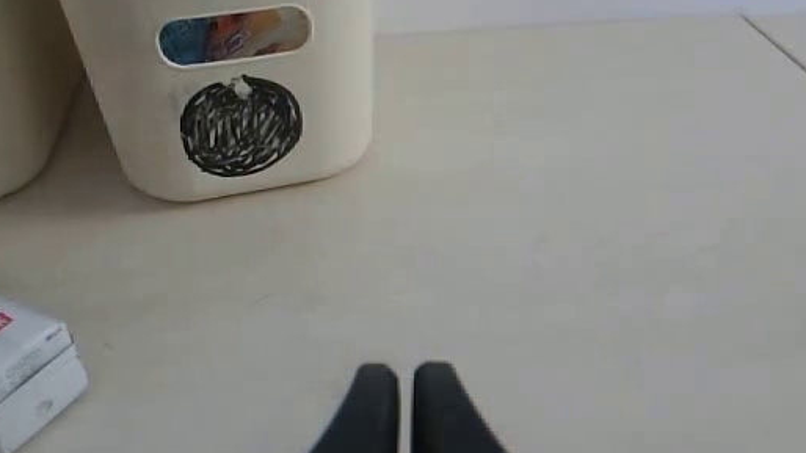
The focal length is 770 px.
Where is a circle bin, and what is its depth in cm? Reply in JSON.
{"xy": [319, 82], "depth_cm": 43.7}
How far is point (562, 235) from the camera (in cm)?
43.7
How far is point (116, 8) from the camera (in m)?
0.379
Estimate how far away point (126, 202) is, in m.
0.469
